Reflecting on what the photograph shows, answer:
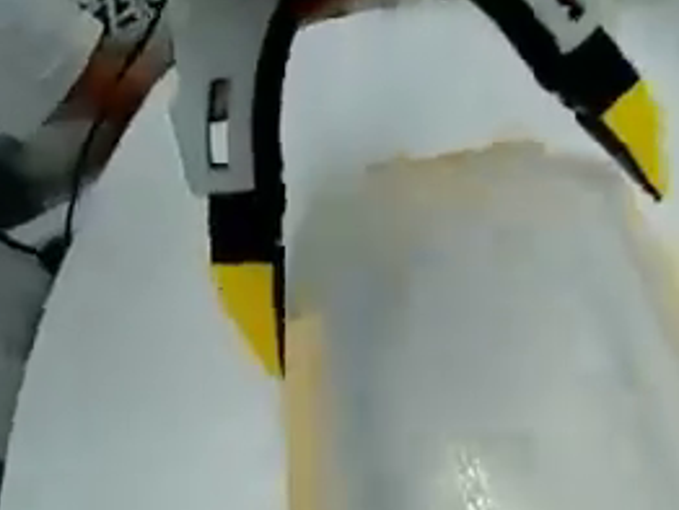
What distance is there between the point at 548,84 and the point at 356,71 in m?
0.291

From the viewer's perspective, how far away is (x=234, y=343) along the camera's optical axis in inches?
10.24

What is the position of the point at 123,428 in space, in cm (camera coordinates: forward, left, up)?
(24.7, 11.2, -7.5)

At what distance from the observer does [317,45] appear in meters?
0.486

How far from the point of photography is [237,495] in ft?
0.673

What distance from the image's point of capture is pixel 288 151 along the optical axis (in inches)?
14.28

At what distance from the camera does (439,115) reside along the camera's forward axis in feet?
1.155

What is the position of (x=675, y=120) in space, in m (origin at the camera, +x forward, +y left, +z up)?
(0.302, -0.207, 0.097)

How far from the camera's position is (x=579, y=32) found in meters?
0.146

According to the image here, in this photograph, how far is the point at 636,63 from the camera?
361 mm

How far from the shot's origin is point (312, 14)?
160 mm

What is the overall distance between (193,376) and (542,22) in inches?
8.21

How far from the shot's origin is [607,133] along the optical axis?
0.518 feet

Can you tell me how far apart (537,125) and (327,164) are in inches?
5.17

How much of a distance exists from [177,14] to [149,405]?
0.176 metres

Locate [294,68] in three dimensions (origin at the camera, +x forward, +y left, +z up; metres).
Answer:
(0.461, 0.049, 0.160)

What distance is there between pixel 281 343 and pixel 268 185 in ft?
0.179
